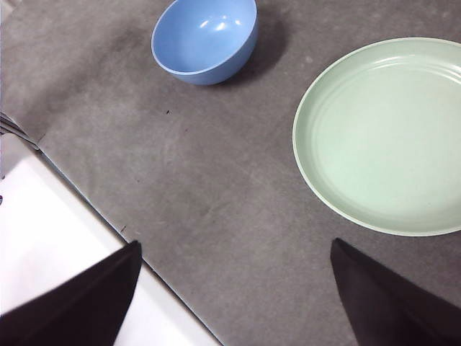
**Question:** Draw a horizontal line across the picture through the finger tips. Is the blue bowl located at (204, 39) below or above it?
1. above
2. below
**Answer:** 1

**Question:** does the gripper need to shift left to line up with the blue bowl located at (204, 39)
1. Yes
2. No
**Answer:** 1

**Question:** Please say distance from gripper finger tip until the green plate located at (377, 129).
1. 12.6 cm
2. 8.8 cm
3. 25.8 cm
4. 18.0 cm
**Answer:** 3

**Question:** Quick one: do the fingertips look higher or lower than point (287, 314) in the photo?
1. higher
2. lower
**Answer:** 1

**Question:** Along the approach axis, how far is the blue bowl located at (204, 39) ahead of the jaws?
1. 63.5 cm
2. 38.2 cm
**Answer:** 2

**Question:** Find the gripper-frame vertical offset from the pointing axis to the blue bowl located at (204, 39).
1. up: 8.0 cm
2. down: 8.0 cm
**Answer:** 1

